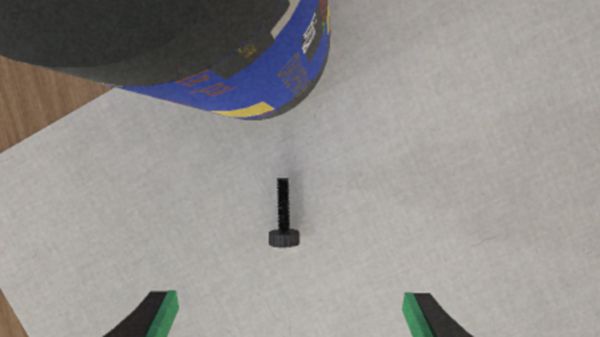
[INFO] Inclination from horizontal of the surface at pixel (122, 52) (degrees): 58 degrees
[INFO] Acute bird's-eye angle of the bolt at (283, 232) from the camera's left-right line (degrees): 89 degrees
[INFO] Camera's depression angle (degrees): 83 degrees
